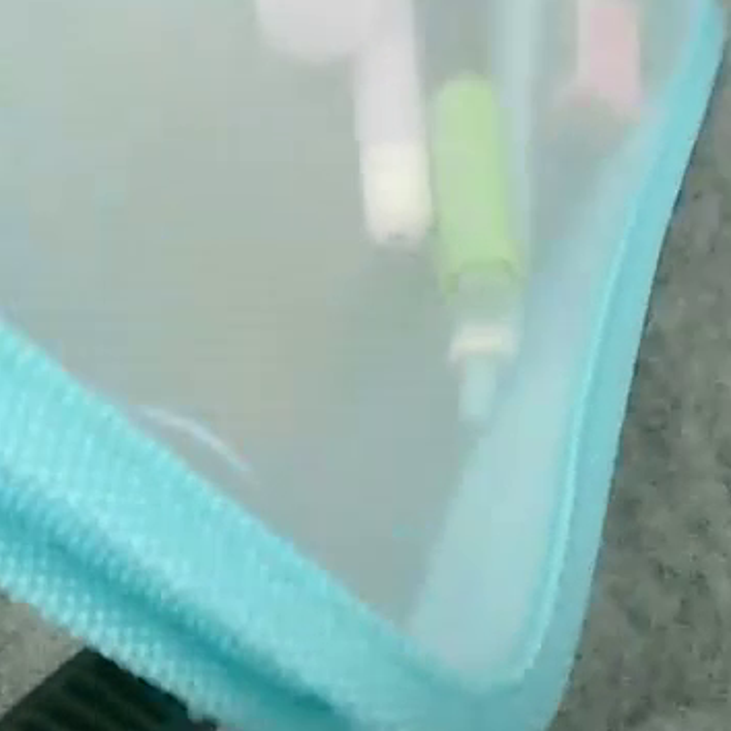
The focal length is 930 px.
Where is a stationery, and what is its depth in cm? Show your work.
Position in the image: (473, 211)
Opposite edges: (434, 184), (511, 178)
Size in the image = sqrt((511 - 434)^2 + (184 - 178)^2) = 77 px
Actual size: about 1.5 cm
Depth = focal length * actual size / size in the image = 930 * 1.5 / 77 = 18.1 cm
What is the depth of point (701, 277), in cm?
21.3
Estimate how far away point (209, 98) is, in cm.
17.6
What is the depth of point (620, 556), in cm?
20.5
